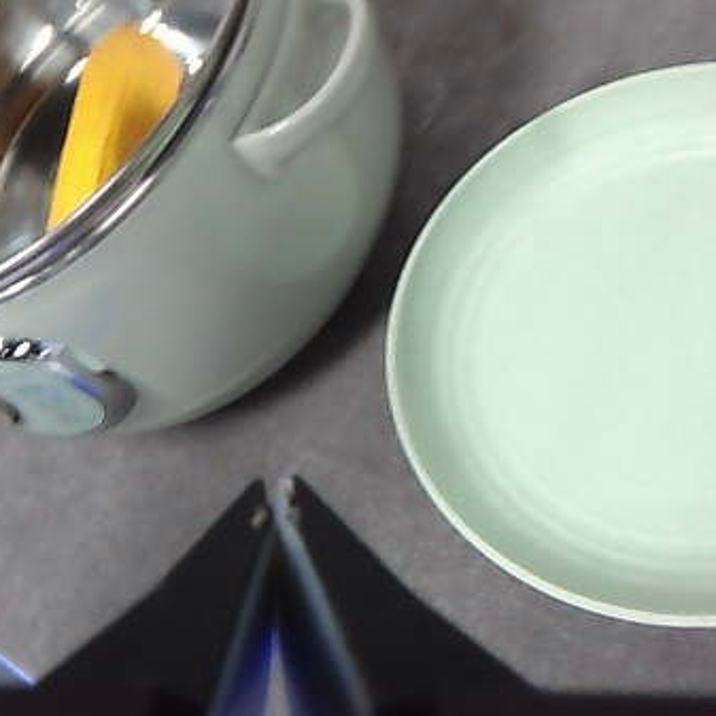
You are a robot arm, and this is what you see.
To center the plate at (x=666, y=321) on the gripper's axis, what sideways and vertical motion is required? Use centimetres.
13.8 right, 5.2 down
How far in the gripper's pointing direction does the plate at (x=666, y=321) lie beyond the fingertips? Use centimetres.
20.1
